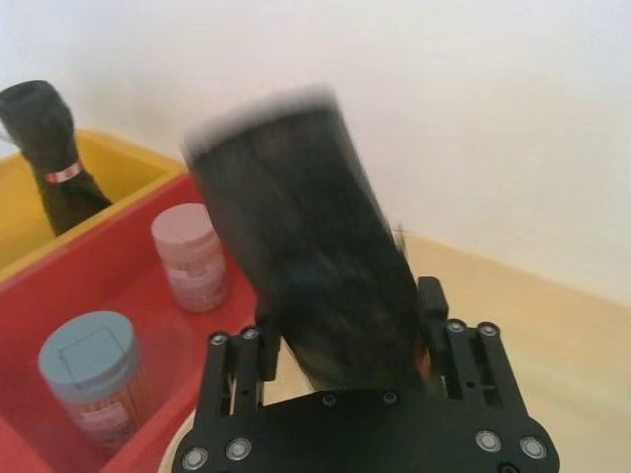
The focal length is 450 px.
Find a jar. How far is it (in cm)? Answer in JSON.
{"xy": [186, 239], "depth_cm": 33.0}
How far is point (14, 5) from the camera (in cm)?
46.6
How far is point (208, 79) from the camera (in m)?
0.380
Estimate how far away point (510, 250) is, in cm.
31.5
